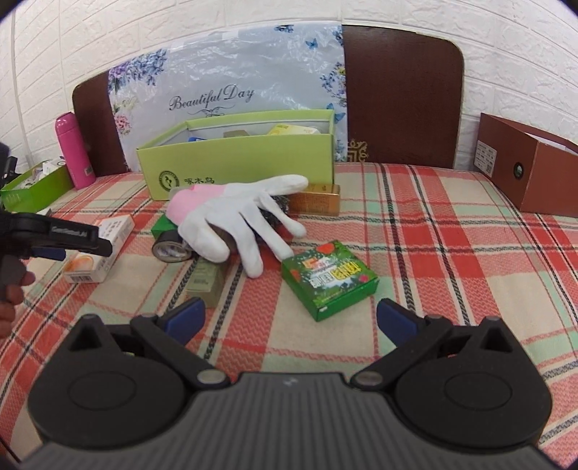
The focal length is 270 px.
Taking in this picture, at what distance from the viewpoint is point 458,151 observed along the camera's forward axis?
42.5cm

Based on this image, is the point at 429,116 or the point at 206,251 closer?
the point at 206,251

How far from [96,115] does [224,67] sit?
353 mm

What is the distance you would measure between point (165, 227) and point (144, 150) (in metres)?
0.138

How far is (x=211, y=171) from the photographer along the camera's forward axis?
0.337 m

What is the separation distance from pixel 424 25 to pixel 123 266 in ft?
1.905

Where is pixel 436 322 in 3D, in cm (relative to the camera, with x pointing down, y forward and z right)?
(3.1, 8.0, 5.1)

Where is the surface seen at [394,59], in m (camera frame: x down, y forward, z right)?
(-0.283, 0.345, 0.171)

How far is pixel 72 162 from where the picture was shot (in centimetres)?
47.6

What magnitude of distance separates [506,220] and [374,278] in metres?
0.242

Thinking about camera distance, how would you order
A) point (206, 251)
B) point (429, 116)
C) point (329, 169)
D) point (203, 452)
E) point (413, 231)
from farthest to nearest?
point (429, 116) → point (329, 169) → point (413, 231) → point (206, 251) → point (203, 452)

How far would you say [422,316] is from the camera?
0.630 ft

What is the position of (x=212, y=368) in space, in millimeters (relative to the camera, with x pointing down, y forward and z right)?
(34, 60, -20)

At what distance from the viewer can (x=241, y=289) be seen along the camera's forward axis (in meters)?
0.232

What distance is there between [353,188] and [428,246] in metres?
0.142

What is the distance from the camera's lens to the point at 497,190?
335 millimetres

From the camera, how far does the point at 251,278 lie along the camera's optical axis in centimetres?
24.2

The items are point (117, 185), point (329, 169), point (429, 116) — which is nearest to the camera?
point (329, 169)

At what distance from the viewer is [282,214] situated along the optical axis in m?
0.257

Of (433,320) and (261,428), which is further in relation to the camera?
(433,320)

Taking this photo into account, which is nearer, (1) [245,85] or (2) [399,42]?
(2) [399,42]

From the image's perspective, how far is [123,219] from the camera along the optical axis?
1.018 ft

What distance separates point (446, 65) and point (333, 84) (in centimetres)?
20.5
